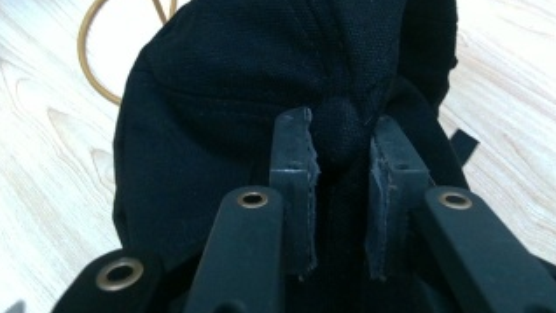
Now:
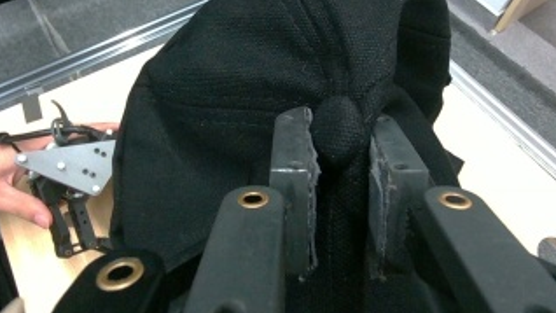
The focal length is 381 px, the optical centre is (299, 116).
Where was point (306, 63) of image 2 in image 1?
moved
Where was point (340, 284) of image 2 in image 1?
moved
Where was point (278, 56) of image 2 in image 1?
moved
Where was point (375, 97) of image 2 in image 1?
moved
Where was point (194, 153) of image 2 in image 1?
moved
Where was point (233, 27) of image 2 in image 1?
moved
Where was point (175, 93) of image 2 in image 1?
moved
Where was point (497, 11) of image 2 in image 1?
out of view
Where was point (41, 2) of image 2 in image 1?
out of view
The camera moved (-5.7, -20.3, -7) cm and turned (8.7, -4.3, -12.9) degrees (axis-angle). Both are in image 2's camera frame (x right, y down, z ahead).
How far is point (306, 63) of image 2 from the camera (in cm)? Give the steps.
In image 1: it moved, so can't triangulate
Depth by eye ≈ 11.1 cm
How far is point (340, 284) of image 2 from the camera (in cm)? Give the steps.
In image 1: it moved, so can't triangulate
Depth by eye ≈ 9.4 cm
